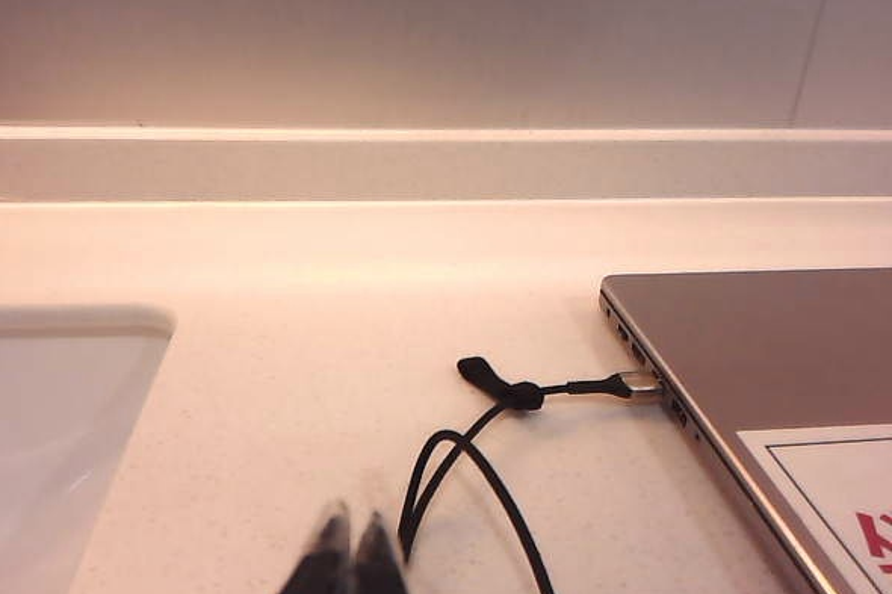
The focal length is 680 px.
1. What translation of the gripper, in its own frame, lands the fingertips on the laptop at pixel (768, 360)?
right by 161 mm / down by 106 mm / forward by 184 mm
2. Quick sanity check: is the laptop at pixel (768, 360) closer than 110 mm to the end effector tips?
no
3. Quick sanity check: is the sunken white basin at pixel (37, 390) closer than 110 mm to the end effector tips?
no
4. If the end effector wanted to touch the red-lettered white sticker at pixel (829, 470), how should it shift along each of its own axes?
right by 152 mm / down by 102 mm / forward by 114 mm
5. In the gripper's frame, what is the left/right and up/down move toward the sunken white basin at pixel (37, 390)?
left by 166 mm / down by 122 mm
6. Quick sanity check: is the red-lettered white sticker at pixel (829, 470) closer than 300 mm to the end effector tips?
yes
